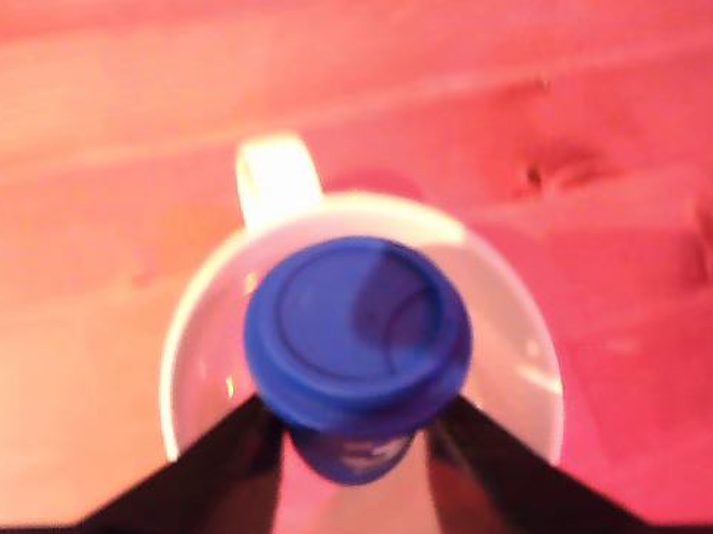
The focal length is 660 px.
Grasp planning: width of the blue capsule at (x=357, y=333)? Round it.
approximately 0.03 m
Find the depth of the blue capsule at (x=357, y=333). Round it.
approximately 0.10 m
